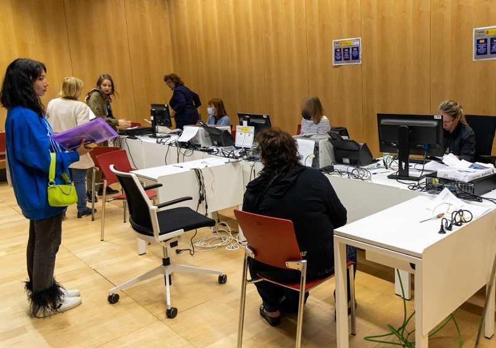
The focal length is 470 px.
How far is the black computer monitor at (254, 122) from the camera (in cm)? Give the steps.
Endpoints: (238, 123), (271, 125)
Actual size ≈ 32.0 cm
Size in the image = √((271 - 238)² + (125 - 123)²) = 33 px
Depth = focal length · actual size / size in the image = 470 · 32.0 / 33 = 455.8 cm
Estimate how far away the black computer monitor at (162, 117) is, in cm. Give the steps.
Endpoints: (161, 104), (161, 126)
Actual size ≈ 28.8 cm
Size in the image = 126 - 104 = 22 px
Depth = focal length · actual size / size in the image = 470 · 28.8 / 22 = 615.3 cm
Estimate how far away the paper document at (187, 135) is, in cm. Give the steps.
Endpoints: (177, 140), (199, 127)
Actual size ≈ 26.5 cm
Size in the image = √((199 - 177)² + (140 - 127)²) = 26 px
Depth = focal length · actual size / size in the image = 470 · 26.5 / 26 = 479.0 cm
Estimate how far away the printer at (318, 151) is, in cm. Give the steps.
Endpoints: (298, 151), (333, 151)
Actual size ≈ 27.0 cm
Size in the image = 333 - 298 = 35 px
Depth = focal length · actual size / size in the image = 470 · 27.0 / 35 = 362.6 cm
